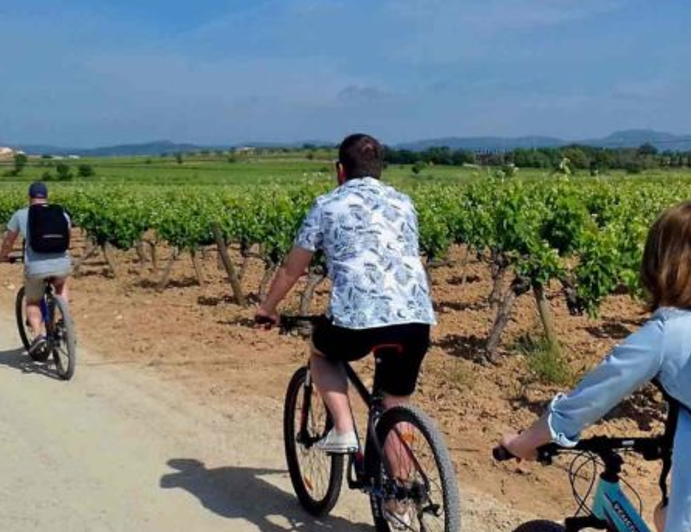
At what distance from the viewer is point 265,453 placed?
583 centimetres

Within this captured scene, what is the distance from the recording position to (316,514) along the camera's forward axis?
15.6 feet

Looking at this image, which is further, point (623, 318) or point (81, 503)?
point (623, 318)

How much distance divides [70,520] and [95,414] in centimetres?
211

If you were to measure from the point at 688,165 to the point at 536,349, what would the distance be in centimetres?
3544

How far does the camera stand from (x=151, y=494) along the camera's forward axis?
5147mm

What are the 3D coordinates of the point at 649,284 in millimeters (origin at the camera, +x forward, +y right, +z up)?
(2233, 773, -47)

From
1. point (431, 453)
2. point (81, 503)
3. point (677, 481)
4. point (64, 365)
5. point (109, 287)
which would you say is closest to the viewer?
point (677, 481)

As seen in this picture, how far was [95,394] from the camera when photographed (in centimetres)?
750

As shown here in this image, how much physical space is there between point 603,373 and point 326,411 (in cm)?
257

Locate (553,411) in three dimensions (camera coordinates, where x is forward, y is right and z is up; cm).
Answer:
(239, 57, -40)

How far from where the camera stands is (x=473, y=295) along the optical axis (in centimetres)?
1412

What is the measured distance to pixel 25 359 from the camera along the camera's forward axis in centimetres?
901

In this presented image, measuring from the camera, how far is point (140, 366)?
8601 mm

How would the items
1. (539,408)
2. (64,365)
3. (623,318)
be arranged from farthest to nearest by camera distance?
1. (623,318)
2. (64,365)
3. (539,408)

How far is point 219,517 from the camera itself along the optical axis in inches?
189

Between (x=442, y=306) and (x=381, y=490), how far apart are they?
9.03m

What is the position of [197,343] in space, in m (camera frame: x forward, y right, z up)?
(9.73, -1.61, -0.85)

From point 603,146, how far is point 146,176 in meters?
46.7

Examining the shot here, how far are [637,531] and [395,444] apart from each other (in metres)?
1.69

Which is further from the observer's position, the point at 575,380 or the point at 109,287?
the point at 109,287

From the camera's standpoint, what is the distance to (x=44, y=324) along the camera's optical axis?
28.1 feet

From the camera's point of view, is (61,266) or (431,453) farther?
(61,266)
